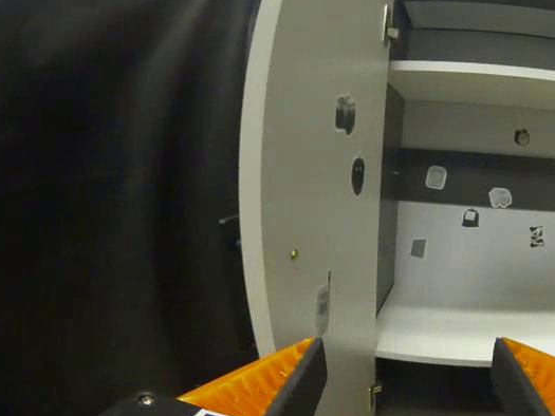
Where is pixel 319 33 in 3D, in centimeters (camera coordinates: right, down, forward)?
(1.9, -13.6, 20.6)

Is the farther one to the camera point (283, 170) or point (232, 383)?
point (283, 170)

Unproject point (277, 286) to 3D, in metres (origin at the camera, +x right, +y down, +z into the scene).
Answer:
(-0.002, 0.053, 0.201)

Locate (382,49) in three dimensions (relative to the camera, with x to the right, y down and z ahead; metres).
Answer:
(0.107, -0.211, 0.340)

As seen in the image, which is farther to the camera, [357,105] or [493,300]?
[493,300]

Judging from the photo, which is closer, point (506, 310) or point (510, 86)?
point (510, 86)

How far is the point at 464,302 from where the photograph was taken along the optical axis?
534 mm

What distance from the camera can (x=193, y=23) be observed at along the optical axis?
0.66m

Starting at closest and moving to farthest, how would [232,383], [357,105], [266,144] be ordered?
[232,383], [266,144], [357,105]

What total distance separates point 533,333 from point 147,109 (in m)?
0.84

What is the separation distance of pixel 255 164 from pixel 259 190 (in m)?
0.02

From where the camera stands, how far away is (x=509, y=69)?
0.29m

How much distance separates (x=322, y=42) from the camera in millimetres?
212

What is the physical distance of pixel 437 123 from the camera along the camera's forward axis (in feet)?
1.75

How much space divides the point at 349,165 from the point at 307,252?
108mm

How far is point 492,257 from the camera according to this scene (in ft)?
1.72

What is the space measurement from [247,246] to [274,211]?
27mm

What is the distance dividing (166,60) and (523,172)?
75.6 centimetres

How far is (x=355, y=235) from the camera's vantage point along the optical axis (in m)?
0.33

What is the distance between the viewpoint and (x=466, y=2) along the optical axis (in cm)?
36.3

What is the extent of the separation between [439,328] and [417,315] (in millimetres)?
57

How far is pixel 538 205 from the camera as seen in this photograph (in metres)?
0.46

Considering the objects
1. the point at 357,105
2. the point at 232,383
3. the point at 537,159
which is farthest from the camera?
the point at 537,159
